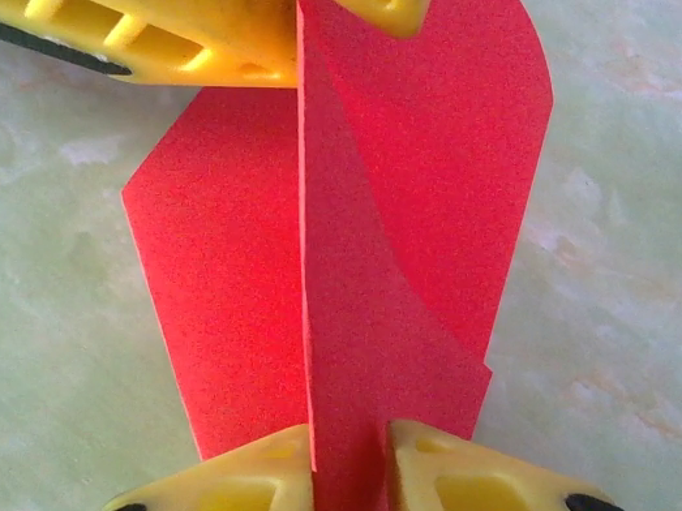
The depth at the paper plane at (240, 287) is 12 cm.
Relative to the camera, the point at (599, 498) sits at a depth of 6 cm.
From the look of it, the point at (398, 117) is 14 cm from the camera.
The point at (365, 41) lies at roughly 14 cm from the camera.
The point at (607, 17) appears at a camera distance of 21 cm.
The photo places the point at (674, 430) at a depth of 14 cm.
